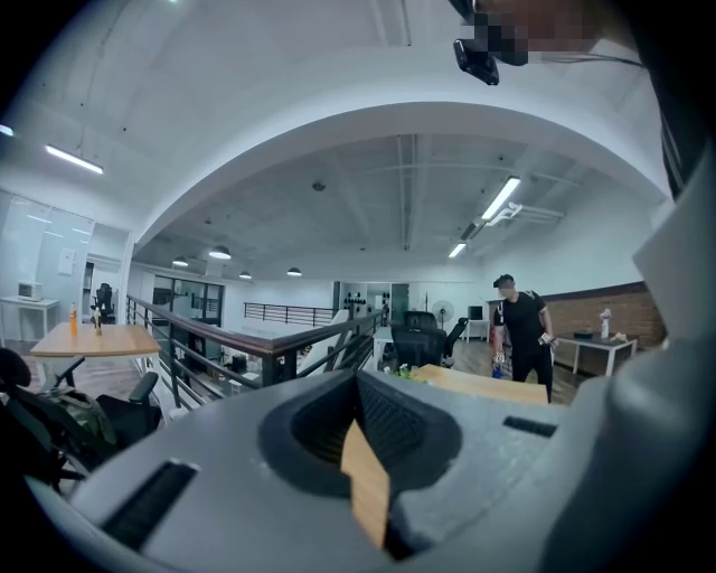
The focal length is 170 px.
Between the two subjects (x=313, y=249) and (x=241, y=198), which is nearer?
(x=241, y=198)

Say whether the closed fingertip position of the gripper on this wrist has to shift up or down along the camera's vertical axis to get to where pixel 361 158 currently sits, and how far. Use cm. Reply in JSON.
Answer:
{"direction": "up", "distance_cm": 208.5}

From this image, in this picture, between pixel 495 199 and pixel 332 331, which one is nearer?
pixel 332 331

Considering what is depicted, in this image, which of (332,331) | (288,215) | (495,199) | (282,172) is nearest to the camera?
(332,331)

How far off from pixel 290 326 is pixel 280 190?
3.788 metres

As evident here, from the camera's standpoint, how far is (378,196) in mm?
3241

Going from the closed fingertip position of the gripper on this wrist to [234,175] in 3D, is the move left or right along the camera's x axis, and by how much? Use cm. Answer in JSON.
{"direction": "left", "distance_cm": 94.6}

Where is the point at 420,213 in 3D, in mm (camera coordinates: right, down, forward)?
(1476, -1687, 3585)

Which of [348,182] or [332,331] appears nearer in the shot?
[332,331]

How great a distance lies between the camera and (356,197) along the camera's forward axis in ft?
10.826

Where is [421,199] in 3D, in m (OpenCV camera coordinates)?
(1.324, -1.761, 3.095)

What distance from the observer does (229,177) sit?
39.50 inches

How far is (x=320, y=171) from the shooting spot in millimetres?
2578

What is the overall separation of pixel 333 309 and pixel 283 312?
1.625m

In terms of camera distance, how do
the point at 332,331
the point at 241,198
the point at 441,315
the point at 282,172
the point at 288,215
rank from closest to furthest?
1. the point at 332,331
2. the point at 282,172
3. the point at 241,198
4. the point at 288,215
5. the point at 441,315

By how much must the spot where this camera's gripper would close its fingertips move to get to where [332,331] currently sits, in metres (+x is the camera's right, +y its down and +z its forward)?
(-0.184, 0.293, 1.132)

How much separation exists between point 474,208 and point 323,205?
134.53 inches

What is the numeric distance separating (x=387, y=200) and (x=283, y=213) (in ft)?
8.117

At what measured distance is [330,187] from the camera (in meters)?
2.976

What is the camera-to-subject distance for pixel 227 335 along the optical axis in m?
0.722

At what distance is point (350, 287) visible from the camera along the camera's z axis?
508.9 cm

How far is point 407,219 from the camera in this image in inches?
156.34

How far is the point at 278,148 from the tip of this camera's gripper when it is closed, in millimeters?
1274

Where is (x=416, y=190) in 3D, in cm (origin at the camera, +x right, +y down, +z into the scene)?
(113.9, -179.5, 282.9)

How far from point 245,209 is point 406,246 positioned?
177.93 inches

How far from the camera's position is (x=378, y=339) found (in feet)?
7.513

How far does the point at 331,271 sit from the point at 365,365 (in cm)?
328.7
